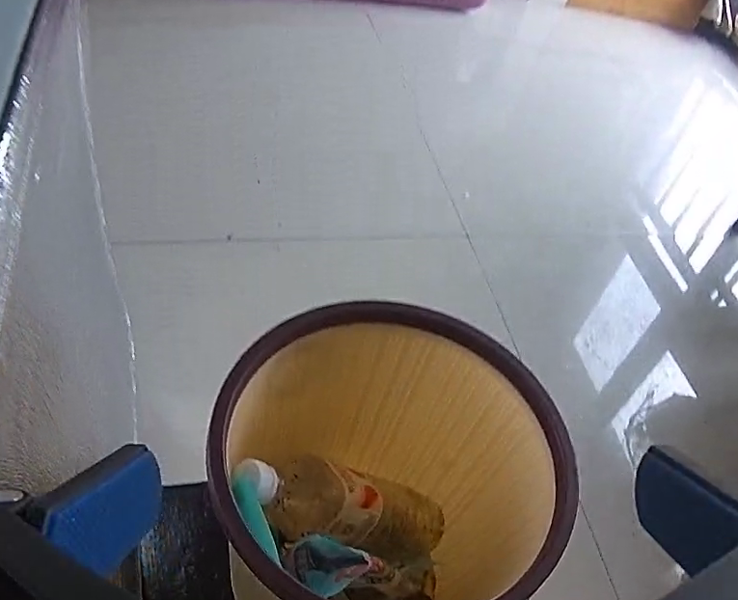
1. camera-to-surface at (699,311) minus camera-to-surface at (343,505)? Report lengths in meters.
Close to 0.90 metres.
2. Give me the depth of the surface at (332,450). Report lengths in meters.
It's 0.66 metres away.
3. How far is the surface at (699,311) to the surface at (155,183)? Report lengths in meters.
Looks like 1.15 metres.
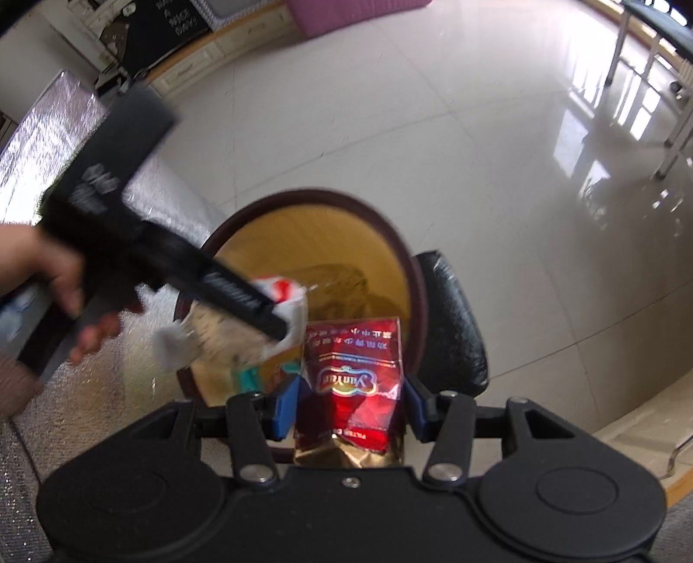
4. Give me the depth of the surface at (452,177). Report lengths in meters.
It's 0.85 metres away.
5. How far is the surface at (184,271) to the surface at (241,41)? Report lengths in meters.
Looks like 1.97 metres.
